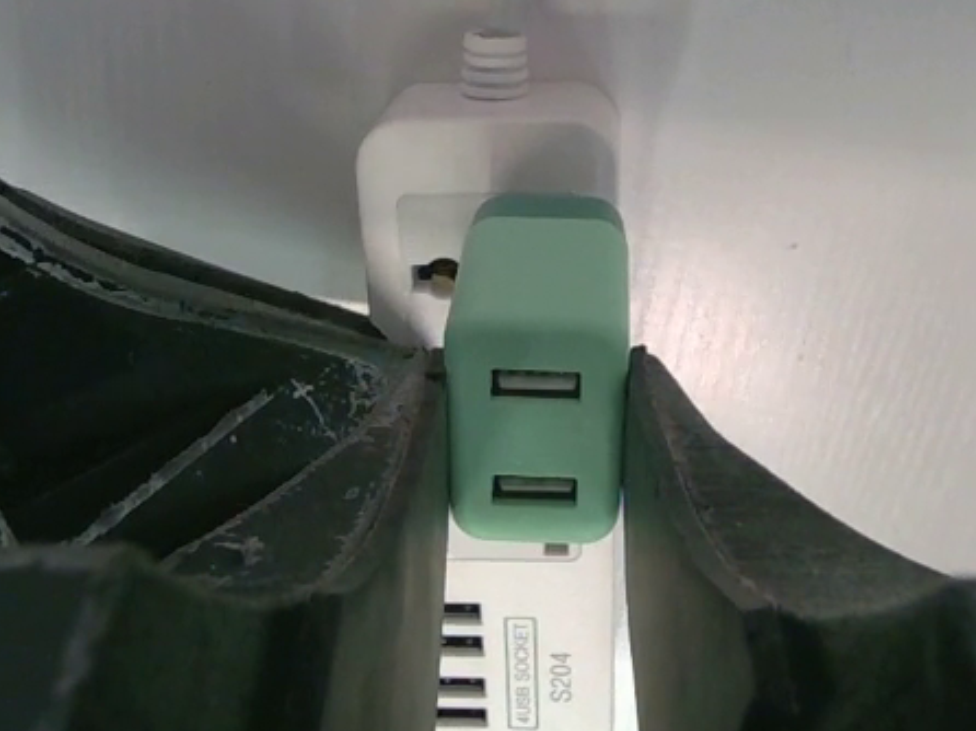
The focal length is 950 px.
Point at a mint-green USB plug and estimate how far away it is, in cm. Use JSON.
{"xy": [539, 338], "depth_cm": 12.7}
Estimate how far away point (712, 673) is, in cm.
6.2
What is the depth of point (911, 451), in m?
0.224
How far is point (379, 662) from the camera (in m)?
0.069
